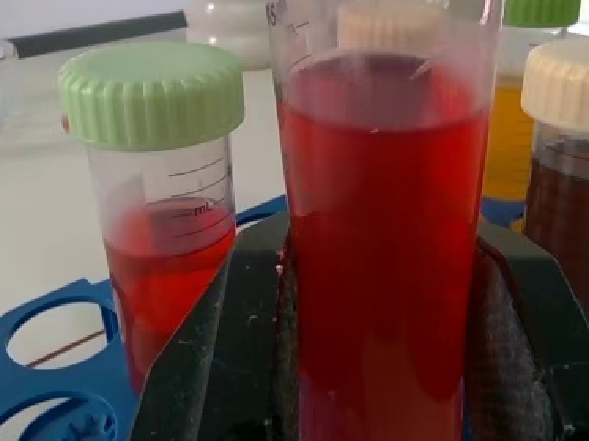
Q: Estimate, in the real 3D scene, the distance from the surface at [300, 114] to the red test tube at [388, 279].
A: ~0.9 inches
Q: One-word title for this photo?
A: Liquids
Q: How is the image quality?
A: Soft and slightly blurry
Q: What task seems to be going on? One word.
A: Grasping
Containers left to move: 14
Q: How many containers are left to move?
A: There are 14 containers left to move.
